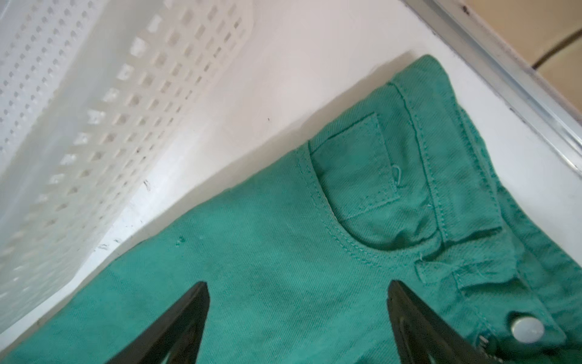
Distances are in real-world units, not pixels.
The direct distance between the spot at [62, 334] and the spot at [194, 136] works out to 214 mm.
The distance from the camera to the spot at [285, 161] is 146 mm.
The range from the camera to the spot at [405, 351] is 80 mm.
Looking through the camera, the spot at [100, 230] is about 167 mm away.
